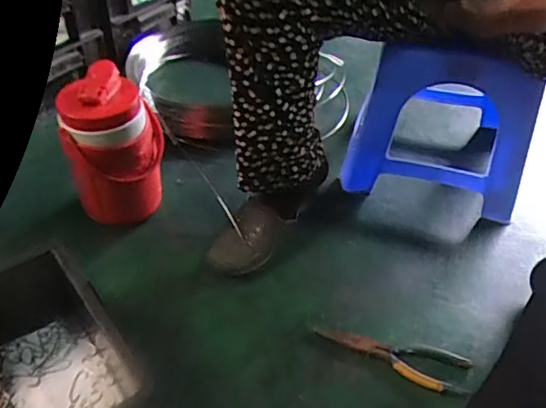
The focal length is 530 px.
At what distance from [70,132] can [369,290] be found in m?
0.458

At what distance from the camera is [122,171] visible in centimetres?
72.9

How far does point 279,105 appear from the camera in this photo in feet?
2.169

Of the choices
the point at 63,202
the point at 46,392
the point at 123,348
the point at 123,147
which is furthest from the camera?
the point at 63,202

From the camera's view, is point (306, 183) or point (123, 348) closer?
point (123, 348)

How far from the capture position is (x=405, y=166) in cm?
83.2

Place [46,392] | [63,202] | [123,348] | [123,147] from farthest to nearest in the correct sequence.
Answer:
1. [63,202]
2. [123,147]
3. [46,392]
4. [123,348]

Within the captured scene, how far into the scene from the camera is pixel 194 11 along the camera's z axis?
1.278 metres

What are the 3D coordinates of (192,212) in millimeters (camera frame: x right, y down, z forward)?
(-130, 14, 856)

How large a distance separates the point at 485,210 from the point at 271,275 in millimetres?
357

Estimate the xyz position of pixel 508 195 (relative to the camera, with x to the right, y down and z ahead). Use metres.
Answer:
(0.361, -0.013, 0.810)

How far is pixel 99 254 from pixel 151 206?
0.345ft

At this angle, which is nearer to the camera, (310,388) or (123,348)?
(123,348)

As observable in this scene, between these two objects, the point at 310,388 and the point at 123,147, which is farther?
the point at 123,147

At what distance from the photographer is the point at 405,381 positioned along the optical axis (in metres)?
0.629

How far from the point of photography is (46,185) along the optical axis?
2.572 feet

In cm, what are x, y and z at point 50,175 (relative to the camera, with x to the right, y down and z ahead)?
(-33.0, -4.2, 78.4)

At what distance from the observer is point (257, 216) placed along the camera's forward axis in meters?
0.799

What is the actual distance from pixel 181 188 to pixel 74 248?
7.67 inches

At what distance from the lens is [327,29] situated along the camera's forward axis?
0.624 m

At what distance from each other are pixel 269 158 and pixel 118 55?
567 mm

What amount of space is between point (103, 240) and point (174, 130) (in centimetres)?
26.9

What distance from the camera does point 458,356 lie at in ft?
2.140
